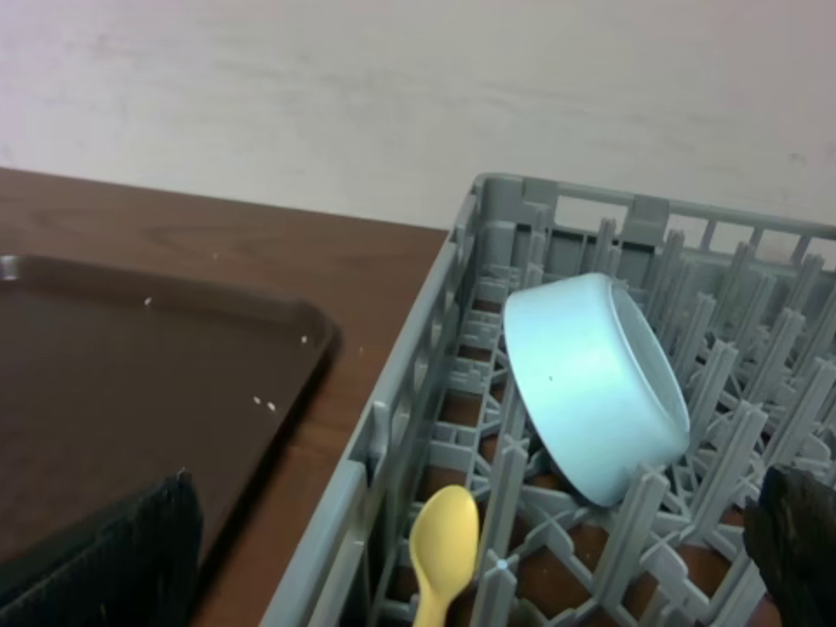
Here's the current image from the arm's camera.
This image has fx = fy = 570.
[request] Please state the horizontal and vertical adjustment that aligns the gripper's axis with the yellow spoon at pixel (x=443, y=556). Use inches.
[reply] Shift 0.4 in to the left and 5.0 in down.
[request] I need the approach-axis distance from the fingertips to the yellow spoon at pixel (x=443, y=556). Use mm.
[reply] Around 106 mm to go.
